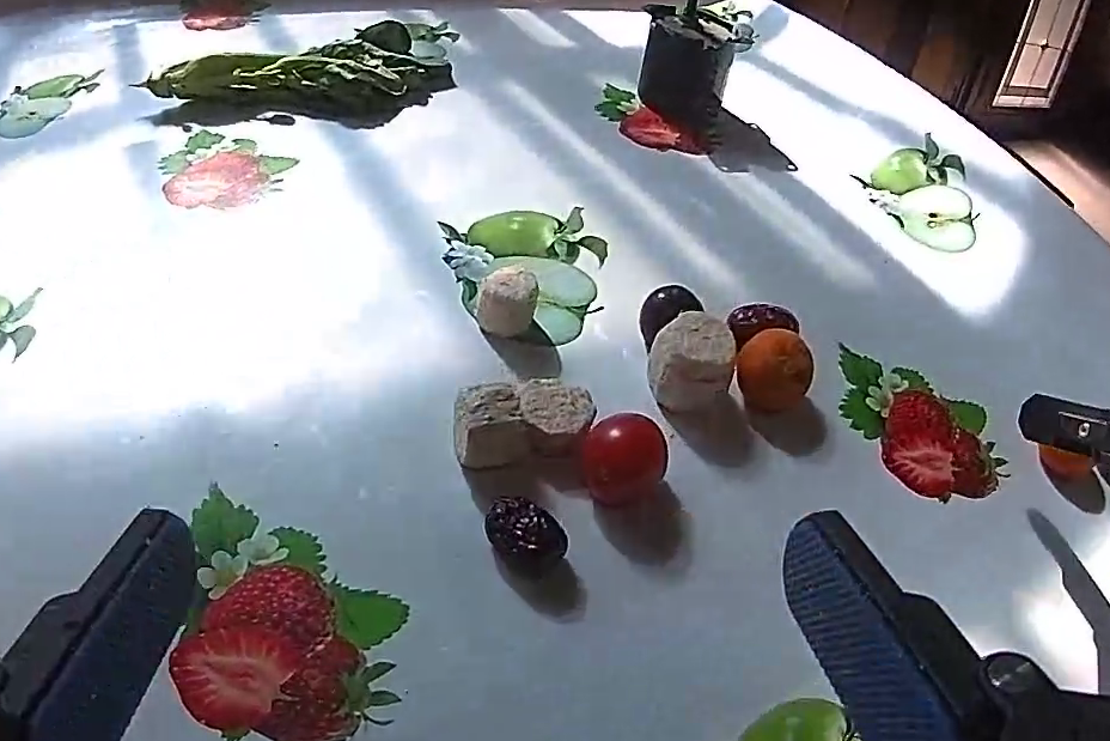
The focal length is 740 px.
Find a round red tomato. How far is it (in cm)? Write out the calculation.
Position in the image: (623, 456)
Edge pixels: (581, 468), (666, 447)
Span in the image = sqrt((666 - 581)^2 + (468 - 447)^2) = 88 px
Real span ≈ 2.8 cm
Depth = focal length * real span / span in the image = 740 * 2.8 / 88 = 23.5 cm
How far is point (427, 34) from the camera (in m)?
0.522
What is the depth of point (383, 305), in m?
0.305
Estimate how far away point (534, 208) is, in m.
0.365
